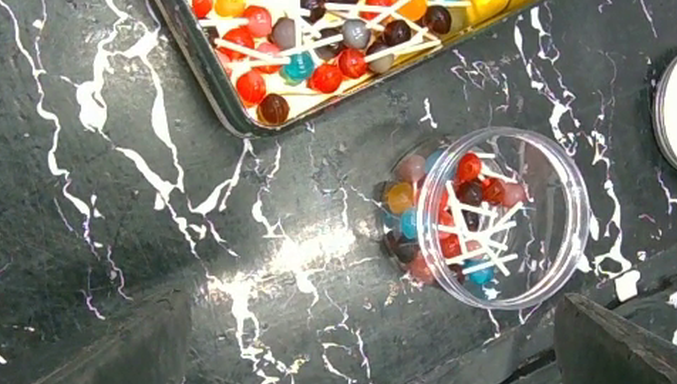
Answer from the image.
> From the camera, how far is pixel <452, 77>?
0.325 m
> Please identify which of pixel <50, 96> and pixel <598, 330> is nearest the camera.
Pixel <598, 330>
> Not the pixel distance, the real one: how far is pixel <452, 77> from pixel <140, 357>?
0.246 m
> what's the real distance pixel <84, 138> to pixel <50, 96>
0.022 m
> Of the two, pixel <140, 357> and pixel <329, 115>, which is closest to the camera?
Pixel <140, 357>
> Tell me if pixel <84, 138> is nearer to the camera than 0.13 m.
No
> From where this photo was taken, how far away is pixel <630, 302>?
0.380 m
